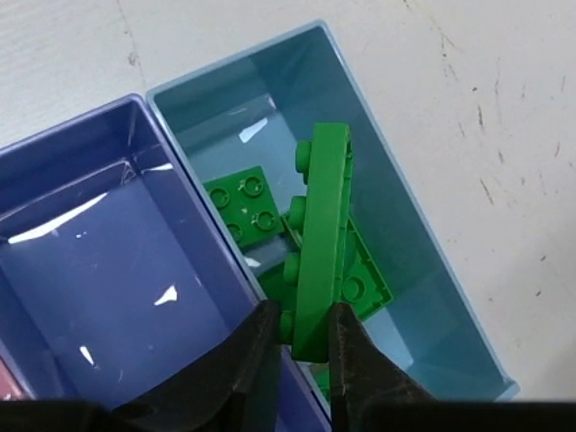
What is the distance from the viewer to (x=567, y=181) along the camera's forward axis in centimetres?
32.6

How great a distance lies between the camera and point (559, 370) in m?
0.304

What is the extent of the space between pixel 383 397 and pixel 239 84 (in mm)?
168

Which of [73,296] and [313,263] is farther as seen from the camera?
[73,296]

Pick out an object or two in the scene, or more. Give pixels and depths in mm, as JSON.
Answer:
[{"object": "green lego", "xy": [324, 216], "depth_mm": 141}, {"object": "light-blue container", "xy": [436, 284], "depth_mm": 218}]

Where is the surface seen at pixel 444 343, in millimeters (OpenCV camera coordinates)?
(72, 58, 235)

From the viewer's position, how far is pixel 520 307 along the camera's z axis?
0.989ft

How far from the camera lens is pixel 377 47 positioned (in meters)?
0.295

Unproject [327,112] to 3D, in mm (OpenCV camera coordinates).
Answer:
(17, -44, 229)

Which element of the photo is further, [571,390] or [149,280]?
[571,390]

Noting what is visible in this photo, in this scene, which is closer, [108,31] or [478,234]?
[108,31]

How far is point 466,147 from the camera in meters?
0.305

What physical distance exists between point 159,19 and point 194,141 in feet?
0.199

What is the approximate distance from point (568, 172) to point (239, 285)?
24.7 cm

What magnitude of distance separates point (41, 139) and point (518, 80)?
275 millimetres

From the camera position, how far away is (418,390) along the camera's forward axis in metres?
0.083

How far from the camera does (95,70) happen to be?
0.811 feet

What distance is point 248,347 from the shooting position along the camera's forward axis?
0.349 ft
